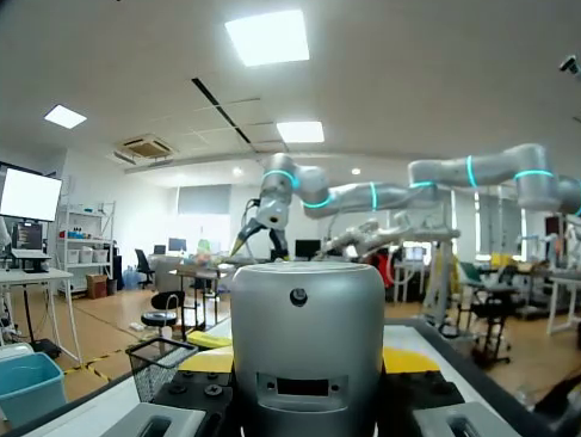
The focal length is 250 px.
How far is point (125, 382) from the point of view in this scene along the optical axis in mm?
288

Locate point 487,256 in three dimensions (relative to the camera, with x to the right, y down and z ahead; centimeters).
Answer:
(405.7, 69.8, 403.4)

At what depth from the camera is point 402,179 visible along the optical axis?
4743 millimetres

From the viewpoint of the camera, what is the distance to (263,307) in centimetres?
7.1

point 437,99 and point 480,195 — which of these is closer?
point 437,99

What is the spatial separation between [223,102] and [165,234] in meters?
4.018

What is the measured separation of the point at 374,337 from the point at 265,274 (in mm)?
40

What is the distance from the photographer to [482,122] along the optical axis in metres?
2.332

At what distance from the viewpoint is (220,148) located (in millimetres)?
4123

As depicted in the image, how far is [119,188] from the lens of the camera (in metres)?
4.473

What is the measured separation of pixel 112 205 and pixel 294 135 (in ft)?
12.671

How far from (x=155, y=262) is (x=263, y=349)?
17.887 feet

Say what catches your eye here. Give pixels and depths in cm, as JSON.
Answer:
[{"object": "probe", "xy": [308, 376], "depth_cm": 6.5}]

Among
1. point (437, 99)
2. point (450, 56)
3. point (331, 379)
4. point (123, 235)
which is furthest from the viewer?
point (123, 235)

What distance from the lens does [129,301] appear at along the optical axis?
338.8 centimetres

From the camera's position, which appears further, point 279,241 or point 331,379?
point 279,241

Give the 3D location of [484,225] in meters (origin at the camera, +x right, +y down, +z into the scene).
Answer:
(3.991, 0.046, 4.100)

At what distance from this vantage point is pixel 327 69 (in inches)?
82.15
